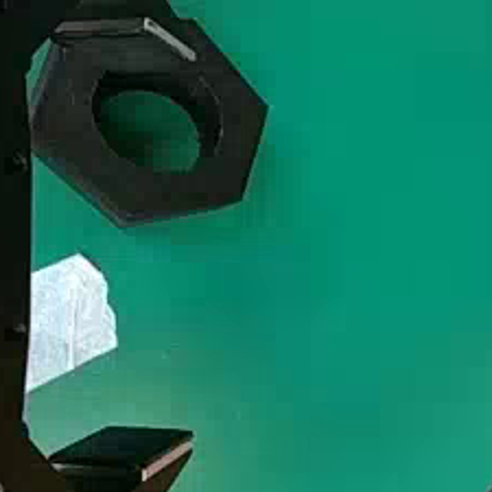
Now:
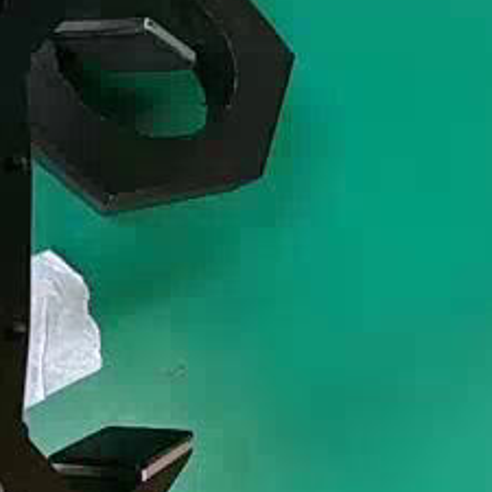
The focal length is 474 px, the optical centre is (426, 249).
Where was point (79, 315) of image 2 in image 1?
[100, 306]
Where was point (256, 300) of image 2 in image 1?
[242, 297]
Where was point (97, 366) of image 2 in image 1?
[115, 346]
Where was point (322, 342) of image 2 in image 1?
[296, 332]
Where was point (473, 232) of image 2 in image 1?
[428, 242]
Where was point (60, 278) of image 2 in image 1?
[86, 275]
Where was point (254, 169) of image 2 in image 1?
[237, 193]
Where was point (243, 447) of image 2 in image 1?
[230, 415]
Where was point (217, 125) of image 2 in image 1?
[207, 159]
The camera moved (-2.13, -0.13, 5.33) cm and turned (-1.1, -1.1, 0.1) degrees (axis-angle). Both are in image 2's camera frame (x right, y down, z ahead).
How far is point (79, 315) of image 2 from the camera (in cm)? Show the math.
Match in image 1: (100, 306)
Lens distortion: small
Without the rotation = (100, 306) rotated by (1.1, 1.1, -0.1) degrees = (114, 297)
Shift in x = 114 - 79 = 35 px
Pixels from centre = 114 - 426 = -312 px
Depth = (focal length × move right - pixels from centre × move ahead) / shift = (474 × (-2.13) - (-312) × 5.33) / 35 = (-1009.62 - (-1662.96)) / 35 = 653.34 / 35 = 18.7 cm
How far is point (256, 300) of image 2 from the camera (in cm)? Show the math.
Match in image 1: (242, 297)
Lens distortion: small
Without the rotation = (242, 297) rotated by (1.1, 1.1, -0.1) degrees = (253, 288)
Shift in y = 288 - 300 = -12 px
Pixels from centre = 288 - 249 = 39 px
Depth = (focal length × move down - pixels from centre × move ahead) / shift = (474 × (-0.13) - 39 × 5.33) / (-12) = (-61.62 - 207.87) / (-12) = -269.49 / (-12) = 22.5 cm
